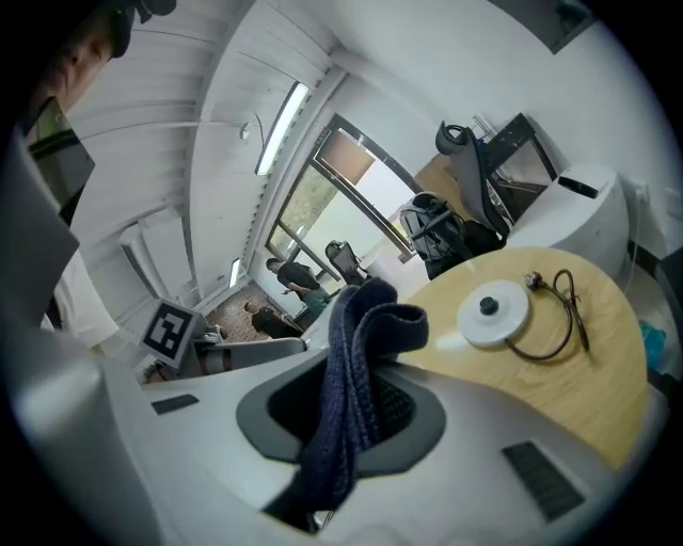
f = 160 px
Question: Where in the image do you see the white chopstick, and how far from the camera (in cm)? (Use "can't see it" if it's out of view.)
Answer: can't see it

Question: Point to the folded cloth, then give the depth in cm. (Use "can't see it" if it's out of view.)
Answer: 367,331, 7 cm

